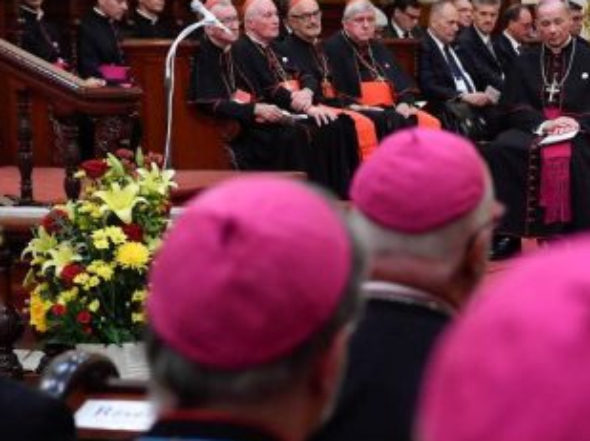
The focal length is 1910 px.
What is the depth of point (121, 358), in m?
5.805
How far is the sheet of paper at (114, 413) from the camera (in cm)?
366.0
